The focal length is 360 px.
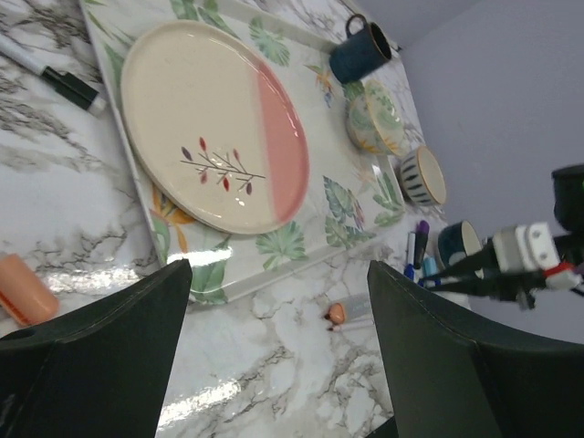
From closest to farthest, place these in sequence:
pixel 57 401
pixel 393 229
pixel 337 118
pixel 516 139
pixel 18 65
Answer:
pixel 57 401, pixel 18 65, pixel 337 118, pixel 393 229, pixel 516 139

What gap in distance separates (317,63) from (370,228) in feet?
0.84

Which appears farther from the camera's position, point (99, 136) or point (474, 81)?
point (474, 81)

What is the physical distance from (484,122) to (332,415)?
716 mm

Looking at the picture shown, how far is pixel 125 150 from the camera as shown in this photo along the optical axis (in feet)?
0.83

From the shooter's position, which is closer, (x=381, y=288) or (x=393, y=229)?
(x=381, y=288)

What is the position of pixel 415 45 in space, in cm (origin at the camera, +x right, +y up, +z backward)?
(31.2, 45.9, -91.3)

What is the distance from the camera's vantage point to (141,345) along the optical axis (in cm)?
10.3

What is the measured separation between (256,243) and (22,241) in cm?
18.2

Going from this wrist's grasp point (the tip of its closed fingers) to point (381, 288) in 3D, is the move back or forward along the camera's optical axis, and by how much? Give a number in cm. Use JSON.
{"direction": "back", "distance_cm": 2.2}

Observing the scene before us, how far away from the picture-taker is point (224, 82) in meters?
0.35

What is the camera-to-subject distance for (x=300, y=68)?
485 millimetres

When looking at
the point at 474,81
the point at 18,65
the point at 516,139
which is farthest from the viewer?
the point at 474,81

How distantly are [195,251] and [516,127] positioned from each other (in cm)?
75.3

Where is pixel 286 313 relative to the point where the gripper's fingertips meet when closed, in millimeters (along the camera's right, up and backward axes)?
(-2, -70, -202)

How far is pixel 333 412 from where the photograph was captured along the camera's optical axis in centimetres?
36.2

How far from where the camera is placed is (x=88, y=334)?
0.08 meters

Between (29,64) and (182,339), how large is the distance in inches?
8.40

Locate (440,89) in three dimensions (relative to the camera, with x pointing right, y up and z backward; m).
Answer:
(0.354, 0.324, -0.862)

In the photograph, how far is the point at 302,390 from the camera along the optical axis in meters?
0.34

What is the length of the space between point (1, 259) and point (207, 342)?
14.6 cm

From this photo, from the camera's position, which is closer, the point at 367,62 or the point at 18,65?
the point at 18,65

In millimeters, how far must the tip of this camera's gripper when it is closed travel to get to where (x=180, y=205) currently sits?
155

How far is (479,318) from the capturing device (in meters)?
0.09

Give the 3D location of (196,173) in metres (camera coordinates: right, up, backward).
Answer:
(-0.082, 0.042, -0.299)

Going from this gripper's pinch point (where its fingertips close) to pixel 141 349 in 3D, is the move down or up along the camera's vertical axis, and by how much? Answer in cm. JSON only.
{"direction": "down", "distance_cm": 1.8}

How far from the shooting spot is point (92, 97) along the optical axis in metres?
0.25
